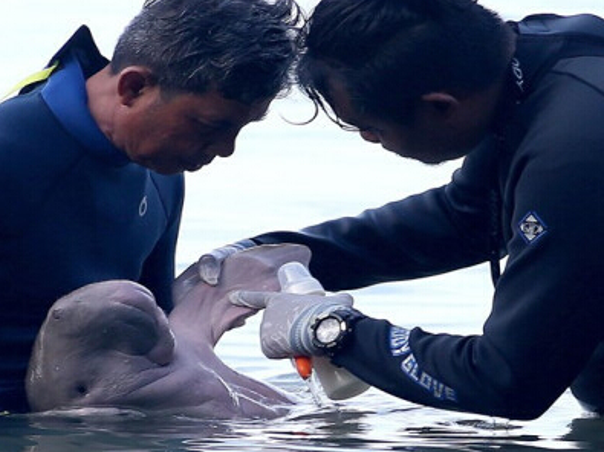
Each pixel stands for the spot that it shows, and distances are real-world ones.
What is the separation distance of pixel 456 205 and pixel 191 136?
1359 millimetres

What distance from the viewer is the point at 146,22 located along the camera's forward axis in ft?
38.4

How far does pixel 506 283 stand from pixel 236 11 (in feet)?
4.30

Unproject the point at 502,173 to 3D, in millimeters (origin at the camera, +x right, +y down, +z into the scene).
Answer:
(522, -138, 11167)

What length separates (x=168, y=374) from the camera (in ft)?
39.2

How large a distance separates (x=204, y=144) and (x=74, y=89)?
43 centimetres

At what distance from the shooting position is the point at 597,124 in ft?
34.6

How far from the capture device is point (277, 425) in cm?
1202

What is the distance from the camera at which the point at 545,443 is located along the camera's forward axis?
1151cm

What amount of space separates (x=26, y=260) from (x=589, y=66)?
172 cm

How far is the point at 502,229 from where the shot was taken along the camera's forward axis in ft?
37.9

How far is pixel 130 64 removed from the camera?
11690mm

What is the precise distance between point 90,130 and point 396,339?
3.71ft

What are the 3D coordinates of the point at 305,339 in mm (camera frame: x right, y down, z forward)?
(8, 301, 11335)

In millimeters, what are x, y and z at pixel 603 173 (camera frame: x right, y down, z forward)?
(733, -128, 10430)

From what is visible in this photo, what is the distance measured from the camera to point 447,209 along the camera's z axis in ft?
42.1

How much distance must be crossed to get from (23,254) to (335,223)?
1.81m

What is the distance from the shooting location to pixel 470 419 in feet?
40.5
